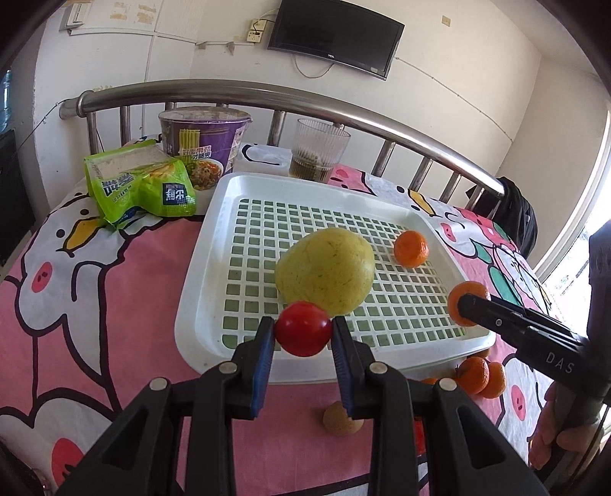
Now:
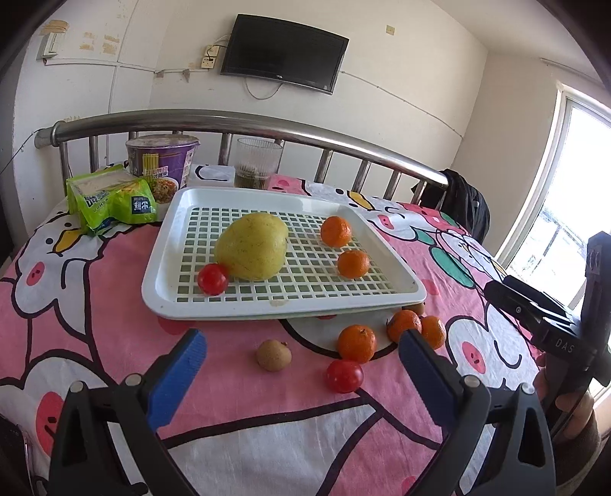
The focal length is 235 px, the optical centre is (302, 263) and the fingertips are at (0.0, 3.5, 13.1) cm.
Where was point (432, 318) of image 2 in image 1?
[497, 364]
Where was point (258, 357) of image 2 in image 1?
[324, 420]
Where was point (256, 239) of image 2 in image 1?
[342, 275]
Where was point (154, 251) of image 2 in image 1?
[194, 259]
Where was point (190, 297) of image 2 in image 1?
[240, 334]
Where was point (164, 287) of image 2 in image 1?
[205, 320]
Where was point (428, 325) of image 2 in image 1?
[494, 373]
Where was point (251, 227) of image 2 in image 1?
[336, 257]
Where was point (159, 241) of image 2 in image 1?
[200, 246]
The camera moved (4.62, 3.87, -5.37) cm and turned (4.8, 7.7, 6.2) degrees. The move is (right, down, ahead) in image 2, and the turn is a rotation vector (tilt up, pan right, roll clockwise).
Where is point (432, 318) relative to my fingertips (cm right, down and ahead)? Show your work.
In image 1: (497, 364)
Lens distortion: too large to triangulate
Depth ≈ 23.9 cm
Right of the camera ≈ 15.1 cm
Down from the camera ≈ 6.4 cm
Offset = (right, down, depth) − fingertips = (15.1, 6.4, 23.9) − (0.0, 3.5, 13.1) = (15.1, 2.9, 10.8) cm
Between the fingers? no
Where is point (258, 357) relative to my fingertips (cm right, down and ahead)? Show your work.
In image 1: (324, 420)
Lens distortion: too large to triangulate
Depth ≈ 17.5 cm
Right of the camera ≈ -3.5 cm
Down from the camera ≈ 7.5 cm
Offset = (right, down, depth) − fingertips = (-3.5, 7.5, 17.5) − (0.0, 3.5, 13.1) = (-3.5, 4.0, 4.4) cm
Between the fingers? no
